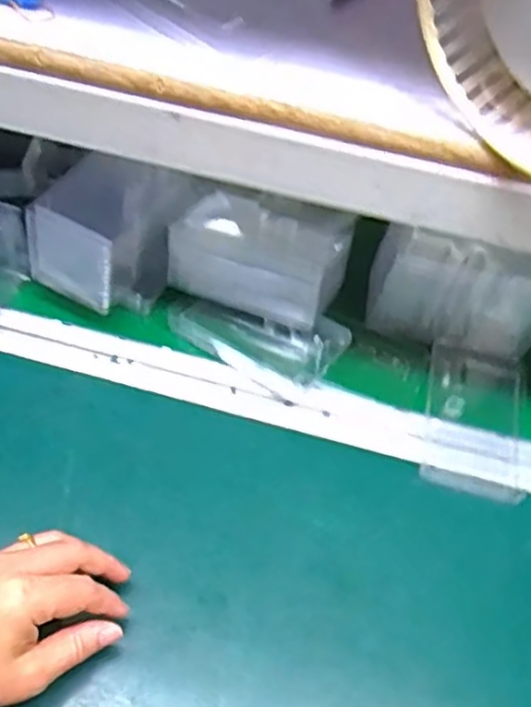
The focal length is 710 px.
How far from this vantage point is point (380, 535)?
0.504m

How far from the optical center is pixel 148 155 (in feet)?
1.392

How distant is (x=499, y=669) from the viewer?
46.2 centimetres

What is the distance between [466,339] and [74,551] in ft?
1.209

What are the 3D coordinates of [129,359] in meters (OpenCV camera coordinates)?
(-0.110, 0.006, 0.565)

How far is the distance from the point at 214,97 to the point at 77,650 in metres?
0.312

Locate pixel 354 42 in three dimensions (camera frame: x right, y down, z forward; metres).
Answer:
(0.048, -0.177, 0.443)

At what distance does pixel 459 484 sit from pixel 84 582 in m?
0.293

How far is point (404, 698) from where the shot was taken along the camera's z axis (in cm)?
43.8

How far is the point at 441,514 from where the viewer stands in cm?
52.5

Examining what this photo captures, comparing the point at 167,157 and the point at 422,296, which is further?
the point at 422,296

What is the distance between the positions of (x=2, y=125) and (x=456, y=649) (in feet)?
1.425

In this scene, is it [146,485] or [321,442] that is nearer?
[146,485]

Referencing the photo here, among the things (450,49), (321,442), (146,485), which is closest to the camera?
(450,49)

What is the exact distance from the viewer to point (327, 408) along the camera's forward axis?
1.867 feet

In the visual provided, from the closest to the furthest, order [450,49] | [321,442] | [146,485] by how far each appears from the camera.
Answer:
[450,49]
[146,485]
[321,442]

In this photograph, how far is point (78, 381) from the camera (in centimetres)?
53.3

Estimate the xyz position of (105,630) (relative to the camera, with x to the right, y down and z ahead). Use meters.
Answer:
(-0.092, 0.161, 0.392)

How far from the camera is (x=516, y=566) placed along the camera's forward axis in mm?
510

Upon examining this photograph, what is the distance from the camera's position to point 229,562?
0.471 m

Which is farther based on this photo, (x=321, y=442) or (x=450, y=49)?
(x=321, y=442)

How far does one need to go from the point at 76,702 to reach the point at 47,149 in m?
0.444

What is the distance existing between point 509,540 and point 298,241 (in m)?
0.266
